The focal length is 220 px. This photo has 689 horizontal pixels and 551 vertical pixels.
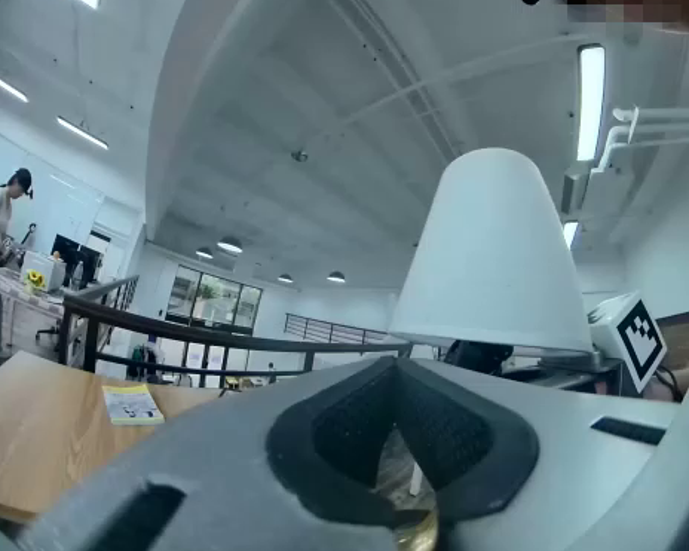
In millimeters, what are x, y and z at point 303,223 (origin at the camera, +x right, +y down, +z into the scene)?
(-1151, -1415, 6152)

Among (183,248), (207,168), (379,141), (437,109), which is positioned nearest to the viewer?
(437,109)

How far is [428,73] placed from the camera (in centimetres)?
158.9

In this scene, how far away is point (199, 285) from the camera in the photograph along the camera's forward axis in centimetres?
780.9

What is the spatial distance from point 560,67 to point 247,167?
522.4 cm

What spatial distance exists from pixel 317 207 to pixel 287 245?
9.504 ft

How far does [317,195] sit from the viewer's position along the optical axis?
4.794m

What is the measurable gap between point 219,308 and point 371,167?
7.395 m

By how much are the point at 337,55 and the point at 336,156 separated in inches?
68.47

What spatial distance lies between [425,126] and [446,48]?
37.65 inches

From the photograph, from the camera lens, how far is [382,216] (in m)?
5.137

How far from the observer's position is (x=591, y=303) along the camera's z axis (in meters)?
3.407

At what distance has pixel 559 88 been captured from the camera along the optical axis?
3.835ft

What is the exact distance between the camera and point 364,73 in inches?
78.63

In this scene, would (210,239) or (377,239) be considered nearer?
(377,239)

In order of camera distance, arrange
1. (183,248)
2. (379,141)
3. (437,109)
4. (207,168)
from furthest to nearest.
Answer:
(183,248)
(207,168)
(379,141)
(437,109)

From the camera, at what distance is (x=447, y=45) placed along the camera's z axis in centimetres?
128.2

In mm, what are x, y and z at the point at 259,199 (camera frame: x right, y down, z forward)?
(-2142, -1802, 5306)

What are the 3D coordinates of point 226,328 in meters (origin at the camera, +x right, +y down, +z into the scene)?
(-4.334, 1.985, 8.054)

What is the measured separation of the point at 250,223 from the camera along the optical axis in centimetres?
660.3

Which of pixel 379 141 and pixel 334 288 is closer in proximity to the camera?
pixel 379 141

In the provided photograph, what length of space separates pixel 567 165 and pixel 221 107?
5.387 metres

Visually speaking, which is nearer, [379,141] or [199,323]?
[379,141]
